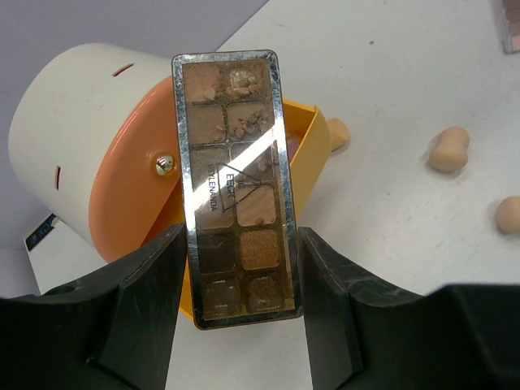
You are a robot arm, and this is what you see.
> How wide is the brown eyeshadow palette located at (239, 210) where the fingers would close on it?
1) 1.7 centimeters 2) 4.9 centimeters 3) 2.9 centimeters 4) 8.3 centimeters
2
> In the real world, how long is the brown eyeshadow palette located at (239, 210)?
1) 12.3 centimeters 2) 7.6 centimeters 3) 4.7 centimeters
1
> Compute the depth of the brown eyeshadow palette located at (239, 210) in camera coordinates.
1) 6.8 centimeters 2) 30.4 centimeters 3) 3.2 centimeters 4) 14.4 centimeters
4
